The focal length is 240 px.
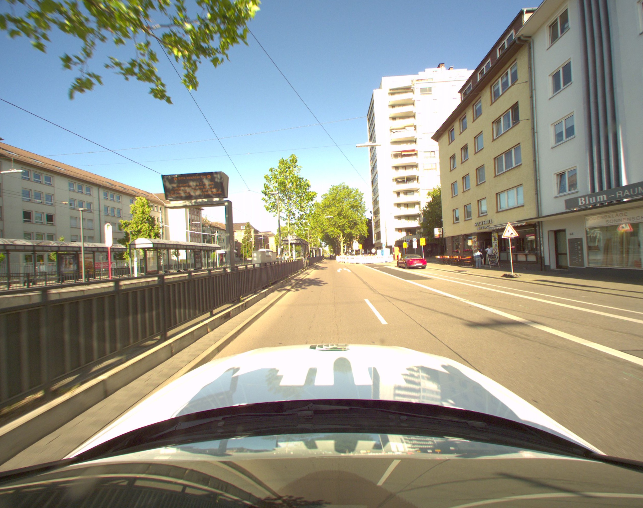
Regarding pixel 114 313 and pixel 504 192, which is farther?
pixel 504 192

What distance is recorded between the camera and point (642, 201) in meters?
9.00

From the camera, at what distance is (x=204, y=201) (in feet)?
21.4

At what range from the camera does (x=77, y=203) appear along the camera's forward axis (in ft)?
144

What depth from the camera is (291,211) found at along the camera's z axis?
1525 centimetres

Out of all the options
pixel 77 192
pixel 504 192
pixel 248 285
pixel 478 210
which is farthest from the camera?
pixel 77 192

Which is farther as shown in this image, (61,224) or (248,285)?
(61,224)

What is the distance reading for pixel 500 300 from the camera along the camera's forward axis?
753 centimetres

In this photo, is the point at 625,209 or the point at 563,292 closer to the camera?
the point at 563,292

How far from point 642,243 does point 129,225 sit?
201 ft

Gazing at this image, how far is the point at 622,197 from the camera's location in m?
9.31

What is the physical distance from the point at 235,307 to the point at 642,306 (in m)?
10.2

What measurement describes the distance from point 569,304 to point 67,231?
62.8 m

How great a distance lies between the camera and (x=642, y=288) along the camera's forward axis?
8.15 meters

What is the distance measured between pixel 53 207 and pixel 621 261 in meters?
66.0

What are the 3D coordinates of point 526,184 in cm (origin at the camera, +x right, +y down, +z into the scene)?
(1290, -430, 1549)

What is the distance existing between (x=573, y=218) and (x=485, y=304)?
1059cm

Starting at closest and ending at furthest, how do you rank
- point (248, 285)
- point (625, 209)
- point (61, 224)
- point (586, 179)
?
point (248, 285) < point (625, 209) < point (586, 179) < point (61, 224)

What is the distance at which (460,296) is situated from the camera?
835 cm

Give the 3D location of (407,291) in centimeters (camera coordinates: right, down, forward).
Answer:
(319, 152, 941)

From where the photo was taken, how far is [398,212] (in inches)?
2036

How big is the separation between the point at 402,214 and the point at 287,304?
164 ft

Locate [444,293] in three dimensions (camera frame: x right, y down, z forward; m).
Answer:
(4.37, 1.49, 8.86)
